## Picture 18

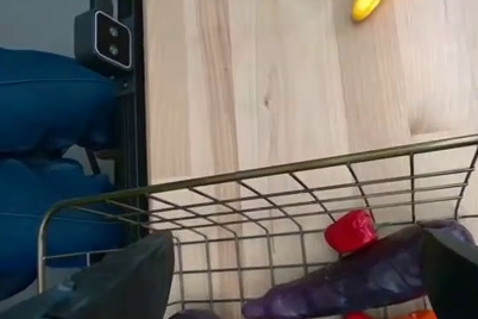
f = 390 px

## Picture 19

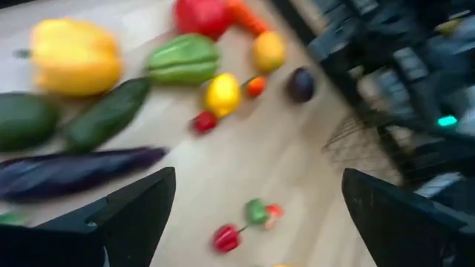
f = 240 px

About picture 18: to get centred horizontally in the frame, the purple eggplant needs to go left.
